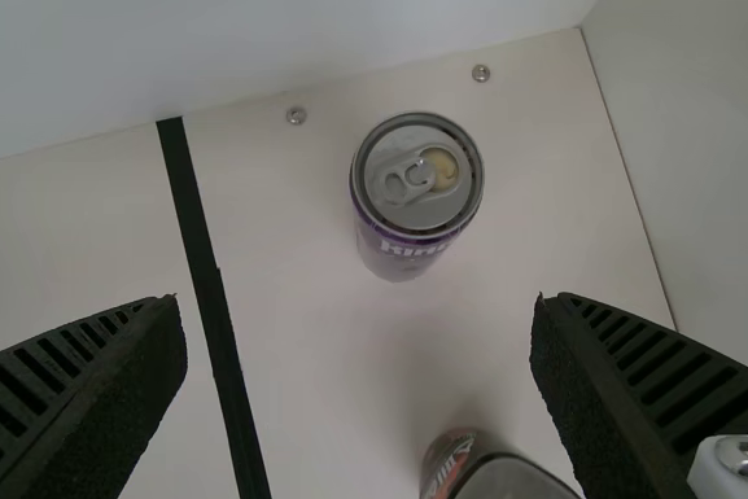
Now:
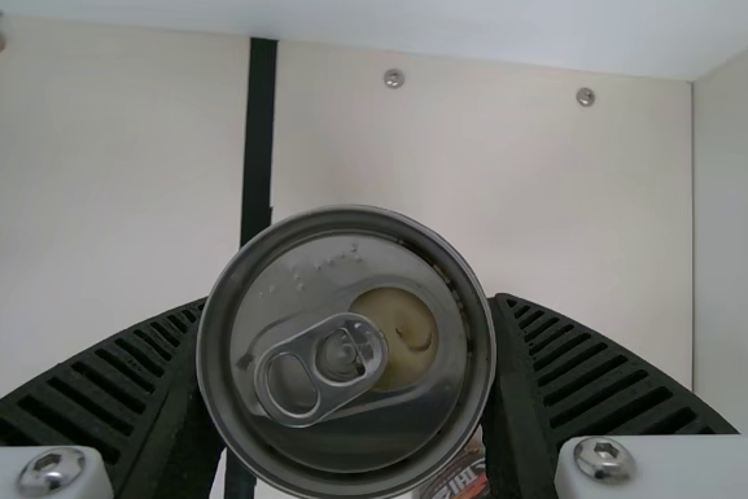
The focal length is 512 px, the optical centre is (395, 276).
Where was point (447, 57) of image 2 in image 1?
[340, 80]
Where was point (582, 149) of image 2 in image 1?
[492, 122]
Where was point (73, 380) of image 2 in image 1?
on the gripper
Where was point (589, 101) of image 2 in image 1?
[485, 76]
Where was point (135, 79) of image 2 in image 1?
[64, 191]
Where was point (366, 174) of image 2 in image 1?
[295, 210]
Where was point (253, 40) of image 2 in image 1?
[158, 124]
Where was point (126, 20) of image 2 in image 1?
[41, 141]
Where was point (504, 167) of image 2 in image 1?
hidden
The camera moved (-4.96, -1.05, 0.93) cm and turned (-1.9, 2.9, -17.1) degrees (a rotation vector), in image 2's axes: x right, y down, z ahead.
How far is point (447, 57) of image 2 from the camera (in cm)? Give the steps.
Same point in image 1: (340, 80)
Lens distortion: small
With the camera's turn undone = (340, 80) rotated by (1.9, -2.9, 17.1) degrees = (377, 48)
Parallax in x = 377 − 447 = -70 px
Pixels from centre = 377 − 395 = -18 px
Depth = (focal length × move right − pixels from centre × move ahead) / parallax = (512 × (-4.96) − (-18) × 0.93) / (-70) = (-2539.52 − (-16.74)) / (-70) = -2522.78 / (-70) = 36.0 cm
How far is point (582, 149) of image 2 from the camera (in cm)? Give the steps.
Same point in image 1: (492, 122)
Lens distortion: small
With the camera's turn undone = (492, 122) rotated by (1.9, -2.9, 17.1) degrees = (510, 137)
Parallax in x = 510 − 582 = -72 px
Pixels from centre = 510 − 395 = 115 px
Depth = (focal length × move right − pixels from centre × move ahead) / parallax = (512 × (-4.96) − 115 × 0.93) / (-72) = (-2539.52 − 106.95) / (-72) = -2646.47 / (-72) = 36.8 cm
